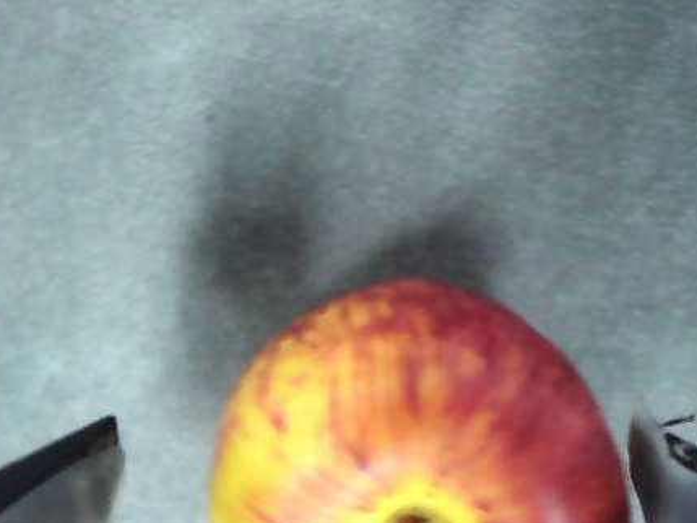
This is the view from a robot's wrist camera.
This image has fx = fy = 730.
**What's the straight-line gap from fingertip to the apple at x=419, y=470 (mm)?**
Distance from the claw tips to the apple at x=419, y=470 is estimated at 28 mm.

